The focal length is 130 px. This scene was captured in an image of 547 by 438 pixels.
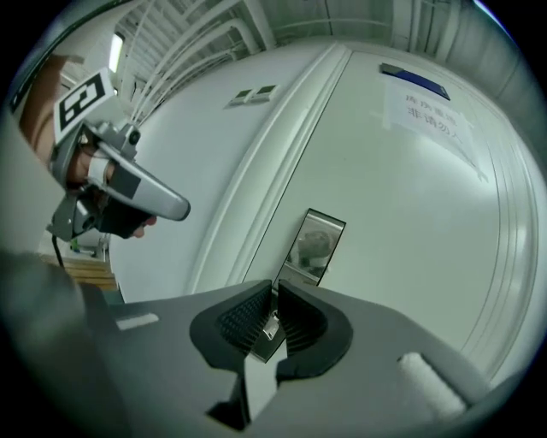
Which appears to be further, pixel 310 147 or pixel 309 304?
pixel 310 147

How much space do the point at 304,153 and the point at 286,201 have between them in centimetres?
11.0

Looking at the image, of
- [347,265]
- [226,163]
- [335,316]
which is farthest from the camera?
[226,163]

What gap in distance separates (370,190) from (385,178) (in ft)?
0.13

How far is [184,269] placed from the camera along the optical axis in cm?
30.8

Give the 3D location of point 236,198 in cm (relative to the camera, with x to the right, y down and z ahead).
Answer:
(-8.0, -3.9, 25.8)

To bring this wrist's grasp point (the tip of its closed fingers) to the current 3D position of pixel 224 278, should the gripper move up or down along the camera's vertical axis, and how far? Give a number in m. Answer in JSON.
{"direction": "down", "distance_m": 0.074}

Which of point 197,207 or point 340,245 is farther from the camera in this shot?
point 197,207

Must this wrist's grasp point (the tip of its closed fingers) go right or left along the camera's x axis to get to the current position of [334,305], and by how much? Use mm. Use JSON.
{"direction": "right", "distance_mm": 41}

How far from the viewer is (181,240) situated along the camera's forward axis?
33.1cm

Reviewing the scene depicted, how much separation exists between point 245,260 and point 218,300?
182mm

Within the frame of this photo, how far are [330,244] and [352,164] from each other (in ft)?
0.50

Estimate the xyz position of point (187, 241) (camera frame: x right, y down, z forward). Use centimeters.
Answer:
(-24.7, 6.7, 32.0)

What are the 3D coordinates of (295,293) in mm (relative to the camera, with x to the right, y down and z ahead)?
(13, 52, 80)

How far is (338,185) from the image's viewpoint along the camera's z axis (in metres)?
0.21

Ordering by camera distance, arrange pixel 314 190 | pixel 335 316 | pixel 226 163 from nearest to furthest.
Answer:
pixel 335 316, pixel 314 190, pixel 226 163

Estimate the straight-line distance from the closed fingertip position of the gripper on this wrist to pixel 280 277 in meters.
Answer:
0.12

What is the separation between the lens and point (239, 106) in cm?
37.7

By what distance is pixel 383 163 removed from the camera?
18.9 cm

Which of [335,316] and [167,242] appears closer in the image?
[335,316]

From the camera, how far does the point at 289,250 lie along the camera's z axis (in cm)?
22.4

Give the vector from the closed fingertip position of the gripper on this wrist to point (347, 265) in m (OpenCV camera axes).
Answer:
(0.122, 0.023, 0.078)

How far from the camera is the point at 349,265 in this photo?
182mm

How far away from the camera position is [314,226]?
21.0cm

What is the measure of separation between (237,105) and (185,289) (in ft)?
2.09

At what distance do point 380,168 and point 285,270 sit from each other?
10.03 inches

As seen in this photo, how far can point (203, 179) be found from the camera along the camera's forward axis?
1.134 feet
